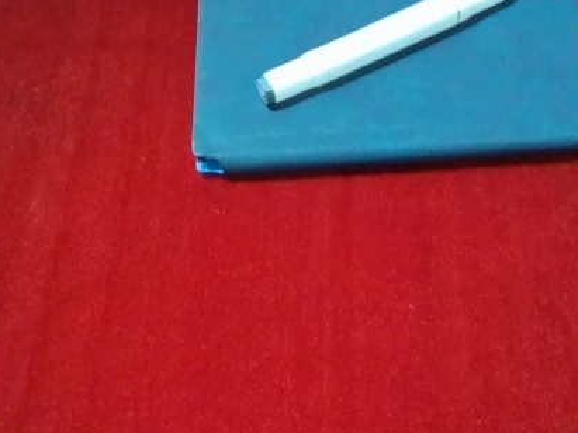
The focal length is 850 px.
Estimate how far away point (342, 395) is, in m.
0.38
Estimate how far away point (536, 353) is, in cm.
38.0
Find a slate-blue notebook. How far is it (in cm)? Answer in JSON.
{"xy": [508, 85], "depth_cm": 44.4}
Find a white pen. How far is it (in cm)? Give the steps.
Position in the image: (452, 7)
Opposite edges: (378, 21), (393, 53)
Size in pixels = √((393 - 378)² + (53 - 21)²) = 35 px
Real size ≈ 1.8 cm
Distance from the camera = focal length · real size / size in pixels = 850 · 1.8 / 35 = 43.7 cm
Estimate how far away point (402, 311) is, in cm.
39.6
